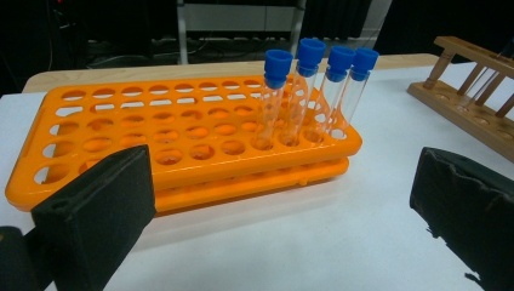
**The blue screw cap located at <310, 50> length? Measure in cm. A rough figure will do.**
roughly 2 cm

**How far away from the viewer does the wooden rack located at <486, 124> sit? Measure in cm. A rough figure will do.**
roughly 33 cm

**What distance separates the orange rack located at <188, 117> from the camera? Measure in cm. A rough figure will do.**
roughly 22 cm

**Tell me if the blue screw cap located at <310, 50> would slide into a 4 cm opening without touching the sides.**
yes

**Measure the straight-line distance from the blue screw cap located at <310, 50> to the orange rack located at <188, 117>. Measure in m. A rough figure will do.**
roughly 0.12 m

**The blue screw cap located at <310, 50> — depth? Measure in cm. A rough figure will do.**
roughly 16 cm

